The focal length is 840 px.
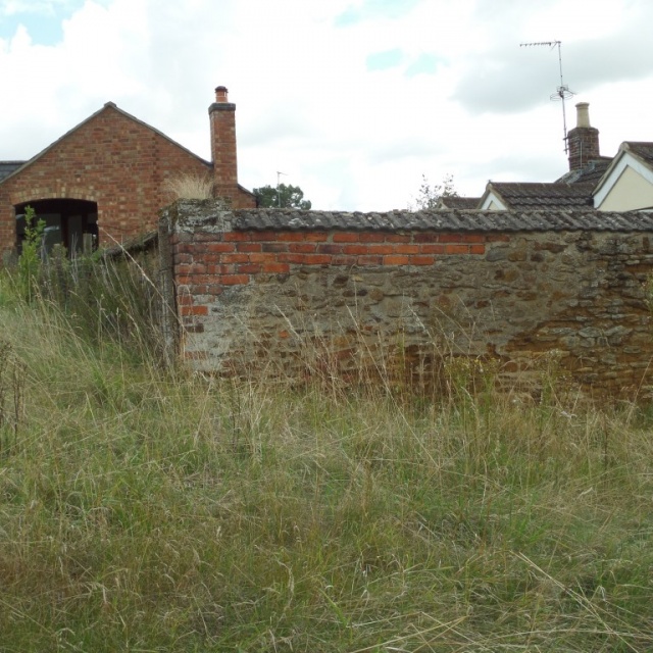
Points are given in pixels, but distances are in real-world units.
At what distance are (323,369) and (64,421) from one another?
7.17 feet

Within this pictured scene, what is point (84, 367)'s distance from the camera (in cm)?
577

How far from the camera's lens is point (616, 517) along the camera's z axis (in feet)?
13.4

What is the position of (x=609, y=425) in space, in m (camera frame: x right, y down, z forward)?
(1.90, 0.67, 5.63)

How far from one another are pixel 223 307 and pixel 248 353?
38cm

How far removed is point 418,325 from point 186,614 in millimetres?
3869

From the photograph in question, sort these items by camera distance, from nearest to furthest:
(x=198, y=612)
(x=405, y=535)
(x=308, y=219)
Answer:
(x=198, y=612) → (x=405, y=535) → (x=308, y=219)

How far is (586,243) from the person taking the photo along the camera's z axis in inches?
275

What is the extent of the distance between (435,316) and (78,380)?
275cm

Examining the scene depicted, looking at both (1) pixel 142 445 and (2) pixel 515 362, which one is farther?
(2) pixel 515 362

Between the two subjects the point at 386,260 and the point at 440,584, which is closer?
the point at 440,584

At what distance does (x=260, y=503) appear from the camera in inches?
151

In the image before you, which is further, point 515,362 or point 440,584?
point 515,362

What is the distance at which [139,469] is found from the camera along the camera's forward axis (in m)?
4.06

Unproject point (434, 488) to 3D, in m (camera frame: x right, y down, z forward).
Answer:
(0.54, 0.81, 4.19)

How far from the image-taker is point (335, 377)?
19.0 feet

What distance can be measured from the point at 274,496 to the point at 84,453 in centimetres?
112

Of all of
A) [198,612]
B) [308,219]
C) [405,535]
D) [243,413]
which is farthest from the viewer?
[308,219]

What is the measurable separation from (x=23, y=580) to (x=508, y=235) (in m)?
4.77

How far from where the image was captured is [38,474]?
3.92 metres

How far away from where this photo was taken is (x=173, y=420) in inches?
183

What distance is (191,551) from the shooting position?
3406 mm

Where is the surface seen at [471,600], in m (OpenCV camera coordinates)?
(0.58, 1.09, 3.32)
